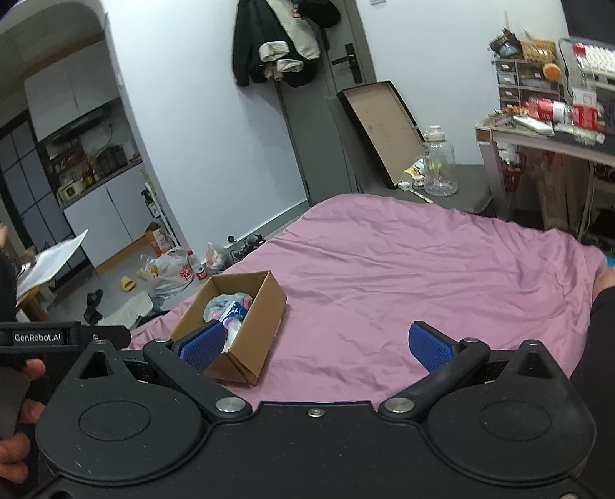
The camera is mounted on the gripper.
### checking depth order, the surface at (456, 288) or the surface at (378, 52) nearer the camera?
The surface at (456, 288).

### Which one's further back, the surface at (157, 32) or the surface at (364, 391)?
The surface at (157, 32).

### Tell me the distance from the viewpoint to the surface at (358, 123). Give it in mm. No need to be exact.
950 mm.

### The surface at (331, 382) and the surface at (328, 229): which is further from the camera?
The surface at (328, 229).

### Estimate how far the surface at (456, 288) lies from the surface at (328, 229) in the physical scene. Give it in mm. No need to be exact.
404 mm.

